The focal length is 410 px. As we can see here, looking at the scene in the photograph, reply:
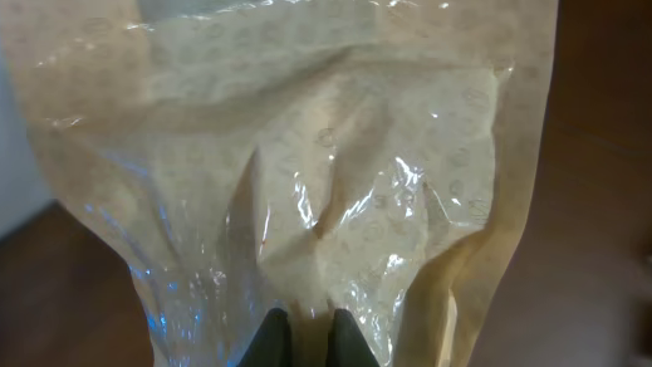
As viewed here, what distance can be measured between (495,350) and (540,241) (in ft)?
0.268

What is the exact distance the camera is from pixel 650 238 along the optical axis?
0.287m

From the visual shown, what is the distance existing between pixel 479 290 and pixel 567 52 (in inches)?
7.71

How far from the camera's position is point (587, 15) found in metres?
0.326

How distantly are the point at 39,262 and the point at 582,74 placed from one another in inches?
18.50

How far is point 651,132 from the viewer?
0.302 meters

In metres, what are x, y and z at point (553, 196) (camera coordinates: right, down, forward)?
(0.163, 0.009, 0.300)

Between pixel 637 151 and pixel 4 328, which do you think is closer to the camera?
pixel 637 151

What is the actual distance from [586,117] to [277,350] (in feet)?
1.050

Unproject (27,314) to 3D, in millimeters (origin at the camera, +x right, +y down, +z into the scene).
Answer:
(-256, 113, 333)

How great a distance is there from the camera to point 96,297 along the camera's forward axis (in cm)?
32.8

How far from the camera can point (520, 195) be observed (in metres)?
0.299

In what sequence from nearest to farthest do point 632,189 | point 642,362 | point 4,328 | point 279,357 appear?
point 279,357 → point 642,362 → point 632,189 → point 4,328

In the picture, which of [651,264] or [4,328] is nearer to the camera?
[651,264]

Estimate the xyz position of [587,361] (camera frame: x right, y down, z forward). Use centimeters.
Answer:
(17.2, 11.7, 27.6)

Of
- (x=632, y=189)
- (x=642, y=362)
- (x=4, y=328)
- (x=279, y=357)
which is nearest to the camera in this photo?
(x=279, y=357)

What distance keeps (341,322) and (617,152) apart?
11.94 inches

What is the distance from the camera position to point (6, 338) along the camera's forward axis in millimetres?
331

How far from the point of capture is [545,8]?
32.6cm

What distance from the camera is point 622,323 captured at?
0.278 metres

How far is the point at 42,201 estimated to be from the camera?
0.346 m

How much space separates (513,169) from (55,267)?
379mm
